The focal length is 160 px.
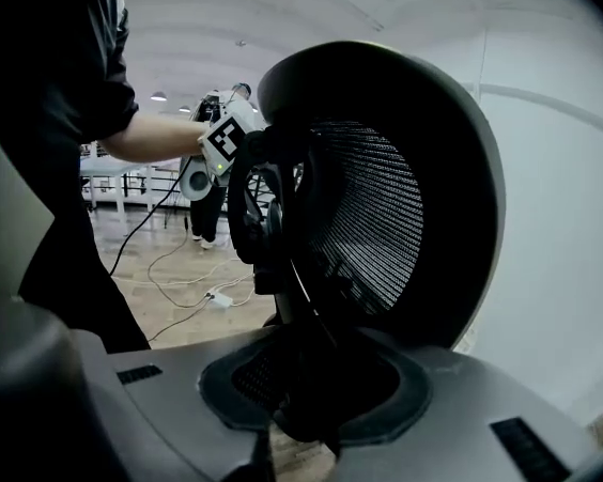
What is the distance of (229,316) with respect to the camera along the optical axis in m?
1.13

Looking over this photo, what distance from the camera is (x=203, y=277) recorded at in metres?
1.39

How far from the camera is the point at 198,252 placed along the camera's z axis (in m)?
1.66

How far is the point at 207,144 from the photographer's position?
227mm

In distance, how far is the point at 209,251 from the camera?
172.5 centimetres

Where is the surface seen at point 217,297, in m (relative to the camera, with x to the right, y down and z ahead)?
(-0.706, 0.466, 1.239)

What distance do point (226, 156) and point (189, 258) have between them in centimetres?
171.3

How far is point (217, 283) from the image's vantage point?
1.38 meters

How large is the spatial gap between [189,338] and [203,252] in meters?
1.01

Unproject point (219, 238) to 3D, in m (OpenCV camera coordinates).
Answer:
(-1.067, -0.031, 2.008)

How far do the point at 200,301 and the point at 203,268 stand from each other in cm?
41.7

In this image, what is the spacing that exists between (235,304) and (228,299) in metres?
0.07

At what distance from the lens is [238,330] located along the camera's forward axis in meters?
1.05

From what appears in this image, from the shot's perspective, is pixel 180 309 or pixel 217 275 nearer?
pixel 180 309

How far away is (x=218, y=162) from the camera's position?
0.780ft

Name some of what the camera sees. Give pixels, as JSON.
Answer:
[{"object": "mesh", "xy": [380, 220]}]
